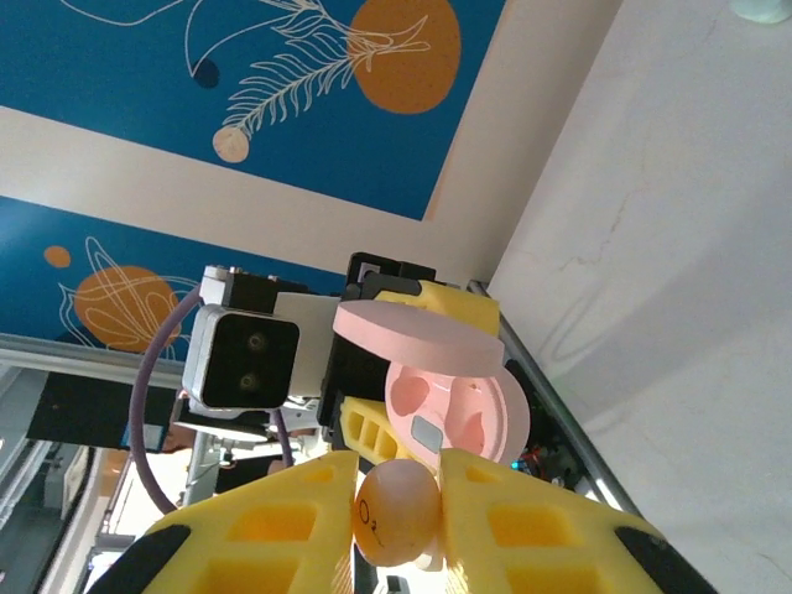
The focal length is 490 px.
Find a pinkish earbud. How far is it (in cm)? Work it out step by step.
Pixel: (396, 514)
Endpoints: (397, 459), (397, 564)
Size in pixels = 564 − 459 = 105 px
True size ≈ 1.7 cm
Distance from the camera = focal length × true size / size in pixels = 490 × 1.7 / 105 = 7.9 cm
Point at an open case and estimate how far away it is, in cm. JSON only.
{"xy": [451, 413], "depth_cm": 15.2}
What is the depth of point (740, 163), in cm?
41.6
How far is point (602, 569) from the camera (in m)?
0.055
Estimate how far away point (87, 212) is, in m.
0.692
